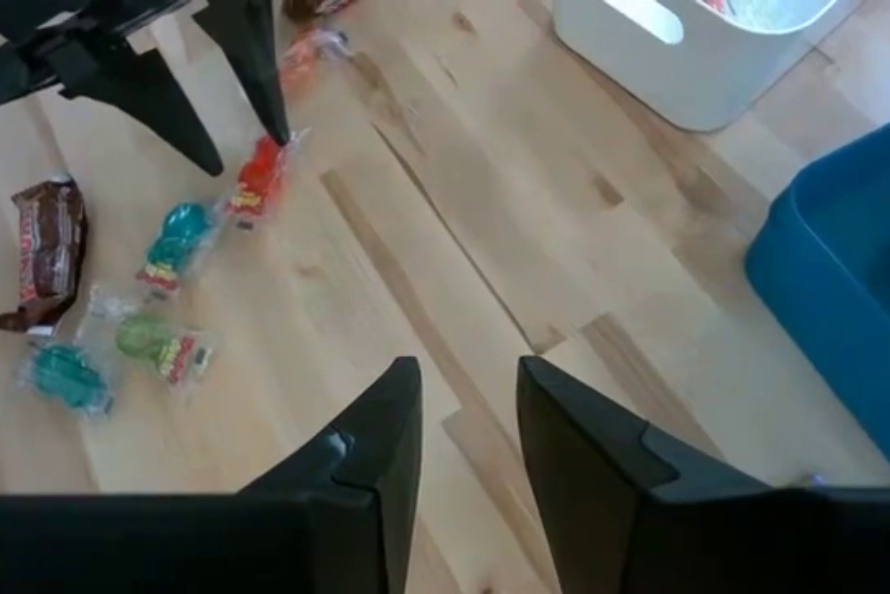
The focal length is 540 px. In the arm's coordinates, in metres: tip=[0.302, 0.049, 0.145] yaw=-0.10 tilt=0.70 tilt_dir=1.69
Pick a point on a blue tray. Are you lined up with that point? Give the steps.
Blue tray: at (834, 274)
Spot straight below the gripper: (514, 436)
Gap right in the picture ≈ 0.123 m
Gap up in the picture ≈ 0.053 m
Picture right, in the arm's axes = (cos(yaw), sin(yaw)) = (cos(-0.10), sin(-0.10)) = (0.995, -0.100)
Picture up, in the arm's axes = (-sin(yaw), cos(yaw)) = (0.100, 0.995)
Move = gap right × picture right + gap up × picture up = 0.123 × (0.995, -0.100) + 0.053 × (0.100, 0.995) = (0.128, 0.040) m
New position = tip + move = (0.302, 0.049) + (0.128, 0.040) = (0.430, 0.089) m
Distance to move = √(0.128² + 0.040²) = 0.134 m
Lined up (within 0.02 m)? 0.134 ≥ 0.02, so no
